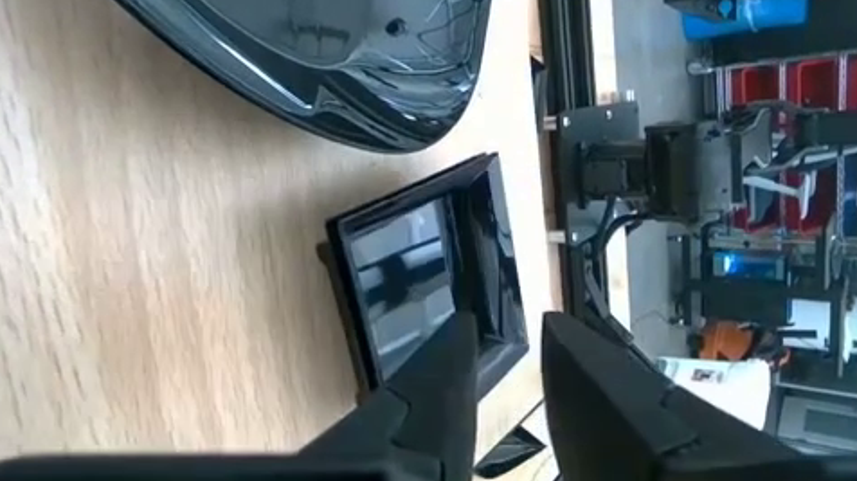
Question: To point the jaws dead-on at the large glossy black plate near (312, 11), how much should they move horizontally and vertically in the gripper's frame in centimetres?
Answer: Left by 3.6 centimetres / up by 5.9 centimetres

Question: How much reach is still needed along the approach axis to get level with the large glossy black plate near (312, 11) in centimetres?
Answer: About 1.4 centimetres

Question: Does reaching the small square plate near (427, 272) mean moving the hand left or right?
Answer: Left

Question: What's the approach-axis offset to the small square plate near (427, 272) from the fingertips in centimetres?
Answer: About 4.4 centimetres

